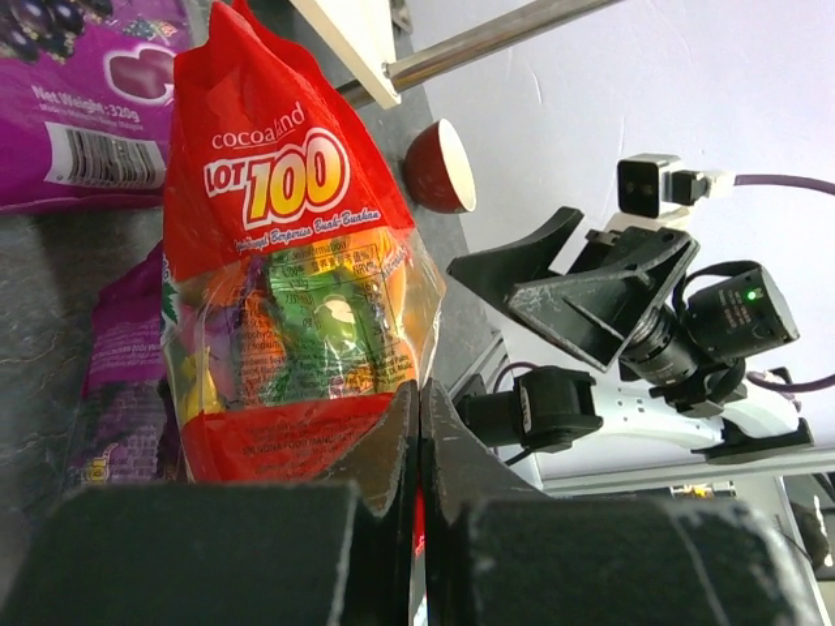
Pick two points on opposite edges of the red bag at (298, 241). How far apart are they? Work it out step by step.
Physical size ≈ 8.0 cm
Endpoints: (163, 241), (419, 241)
Apparent size = 419 - 163 = 256 px
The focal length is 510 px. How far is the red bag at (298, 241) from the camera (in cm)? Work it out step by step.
Depth = focal length × physical size / apparent size = 510 × 8.0 / 256 = 15.9 cm
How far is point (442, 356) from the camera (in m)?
0.614
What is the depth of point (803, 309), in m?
0.753
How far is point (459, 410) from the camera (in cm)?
59.3
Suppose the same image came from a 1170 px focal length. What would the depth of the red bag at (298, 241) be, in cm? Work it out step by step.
Depth = focal length × physical size / apparent size = 1170 × 8.0 / 256 = 36.6 cm
